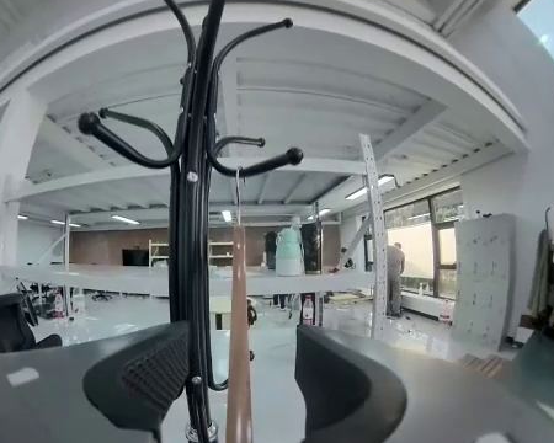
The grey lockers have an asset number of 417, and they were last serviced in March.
Please verify whether the lens is less than 300 centimeters from the point at (x=271, y=149). Return a boolean. Answer: true
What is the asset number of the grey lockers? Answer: 417
what is distance of the point at (x=413, y=292) to the camera Answer: approximately 363 centimeters
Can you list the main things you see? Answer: I see a black coat stand, a hanger, white metal shelving, a pale green and white container, a person, grey lockers, windows, a black chair and my gripper's fingers.
In this picture, how far from the camera is the rack at (x=195, y=235)? Answer: approximately 20 centimeters
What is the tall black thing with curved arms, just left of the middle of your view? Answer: A coat stand
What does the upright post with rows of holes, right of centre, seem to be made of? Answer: It seems to be made of white-painted metal.
